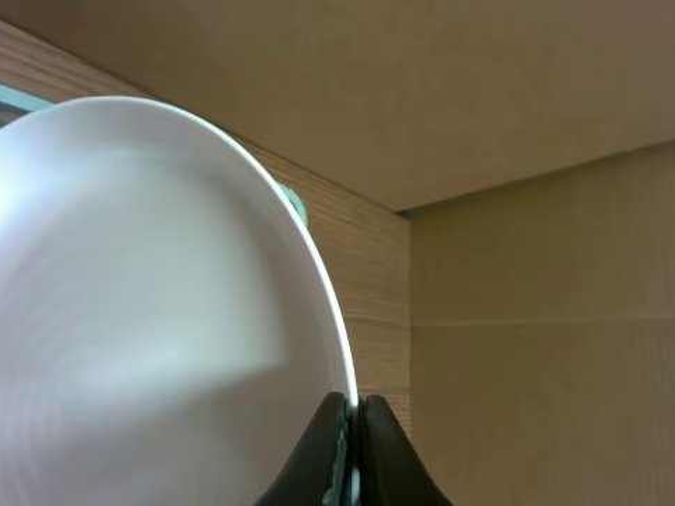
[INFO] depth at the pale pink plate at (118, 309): 13.2 cm.
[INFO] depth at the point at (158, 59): 36.6 cm.
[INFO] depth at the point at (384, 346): 59.8 cm.
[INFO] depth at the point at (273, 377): 11.8 cm.
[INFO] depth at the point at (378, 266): 61.7 cm.
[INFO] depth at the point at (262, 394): 11.9 cm.
